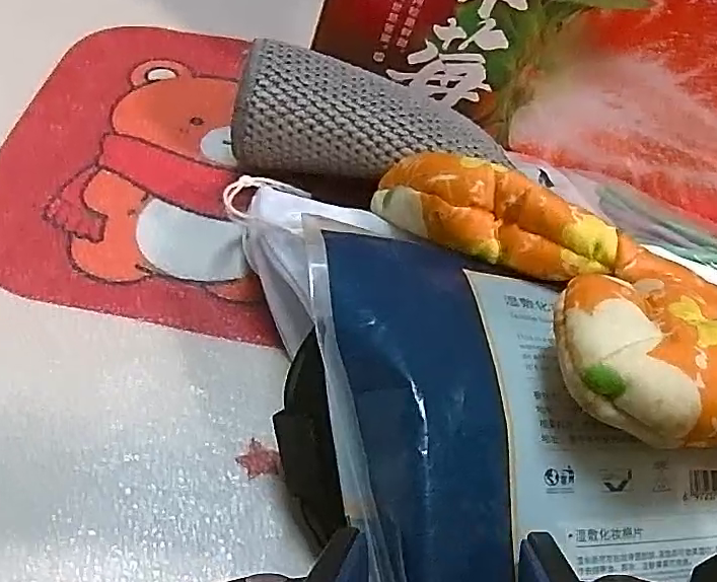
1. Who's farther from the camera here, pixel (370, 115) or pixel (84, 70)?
Pixel (84, 70) is more distant.
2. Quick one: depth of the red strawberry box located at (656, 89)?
0.274 metres from the camera.
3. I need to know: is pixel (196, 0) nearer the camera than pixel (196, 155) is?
No.
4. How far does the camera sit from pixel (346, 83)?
That's 0.256 metres.
